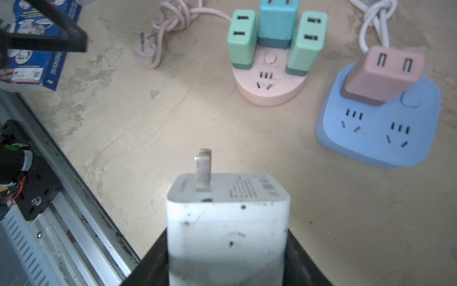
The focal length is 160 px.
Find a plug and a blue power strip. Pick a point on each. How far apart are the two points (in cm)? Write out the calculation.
Plug: pixel (308, 40), depth ≈ 15.3 cm
Blue power strip: pixel (384, 136), depth ≈ 16.2 cm
Difference across the image ≈ 11.8 cm
Depth difference = 16.2 − 15.3 = 0.9 cm
Straight-line distance = √(difference across the image² + depth difference²) = √(11.8² + 0.9²) = 11.8 cm
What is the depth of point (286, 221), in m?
0.068
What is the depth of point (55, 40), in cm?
12.7
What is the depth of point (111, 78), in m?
0.296
